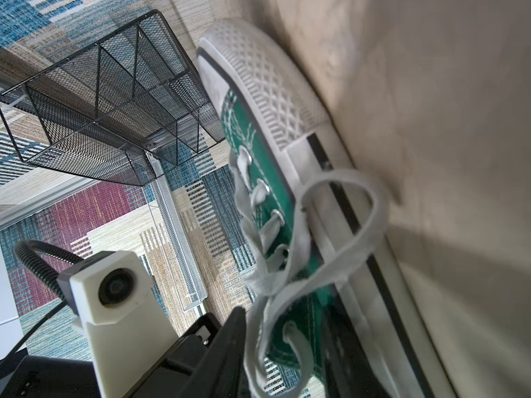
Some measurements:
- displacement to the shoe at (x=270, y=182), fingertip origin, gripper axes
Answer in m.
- Left 0.004 meters, then up 0.043 meters, then forward 0.030 meters
